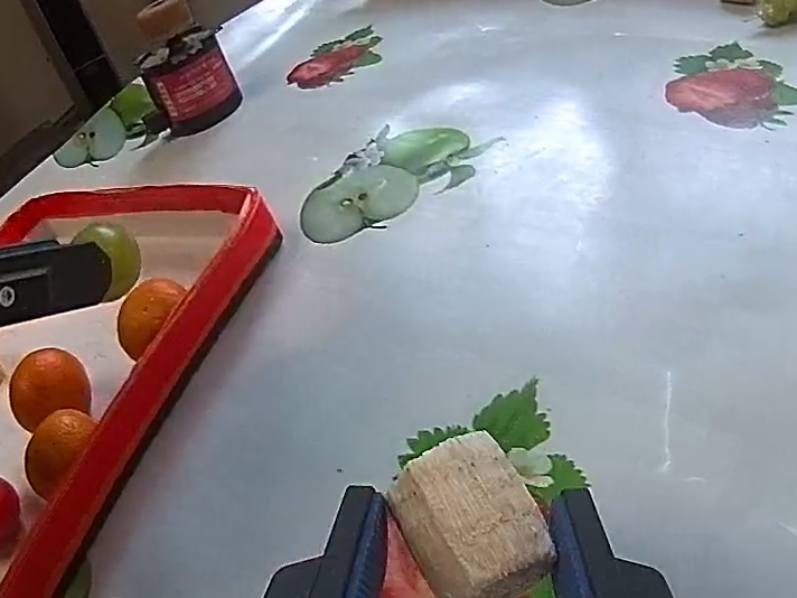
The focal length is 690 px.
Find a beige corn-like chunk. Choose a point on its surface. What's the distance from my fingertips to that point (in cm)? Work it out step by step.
Where the fingertips would meet: pixel (467, 519), depth: about 12.9 cm
Beige corn-like chunk: pixel (466, 511), depth: about 11.1 cm
Ahead = object depth - fingertip depth = 11.1 - 12.9 = -1.8 cm
Right of the fingertips: about 0.0 cm
Down from the fingertips: about -0.7 cm
Total distance = sqrt(ahead^2 + right^2 + down^2) = sqrt((-1.8)^2 + 0.0^2 + (-0.7)^2) = 1.9 cm
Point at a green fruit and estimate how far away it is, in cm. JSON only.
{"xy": [118, 243], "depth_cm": 19.2}
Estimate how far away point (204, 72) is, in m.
0.405
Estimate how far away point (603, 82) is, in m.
0.338
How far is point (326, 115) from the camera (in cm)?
38.8
